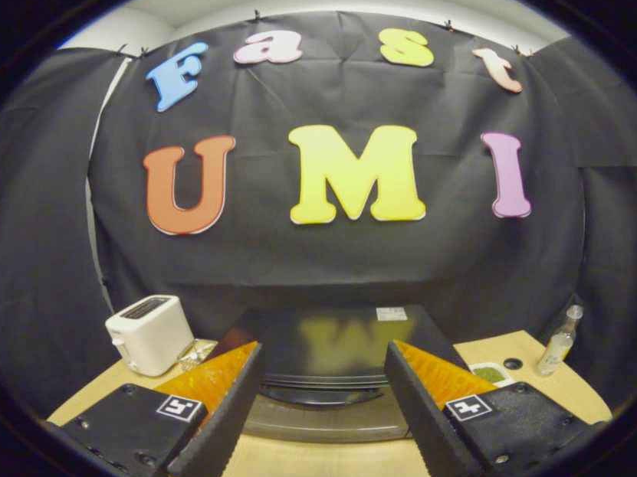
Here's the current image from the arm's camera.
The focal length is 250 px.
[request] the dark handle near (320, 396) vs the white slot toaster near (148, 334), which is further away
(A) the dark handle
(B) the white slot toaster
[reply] (B) the white slot toaster
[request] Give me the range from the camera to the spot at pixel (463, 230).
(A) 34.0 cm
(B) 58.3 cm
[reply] (B) 58.3 cm
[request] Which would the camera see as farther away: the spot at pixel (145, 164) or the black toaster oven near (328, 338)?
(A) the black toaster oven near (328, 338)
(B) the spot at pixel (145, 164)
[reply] (B) the spot at pixel (145, 164)
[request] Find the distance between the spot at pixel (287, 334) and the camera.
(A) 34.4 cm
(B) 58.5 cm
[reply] (A) 34.4 cm
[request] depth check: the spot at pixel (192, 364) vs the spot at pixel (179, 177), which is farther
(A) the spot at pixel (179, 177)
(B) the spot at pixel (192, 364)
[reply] (A) the spot at pixel (179, 177)
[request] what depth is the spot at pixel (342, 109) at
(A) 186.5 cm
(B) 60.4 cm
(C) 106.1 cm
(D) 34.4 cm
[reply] (B) 60.4 cm
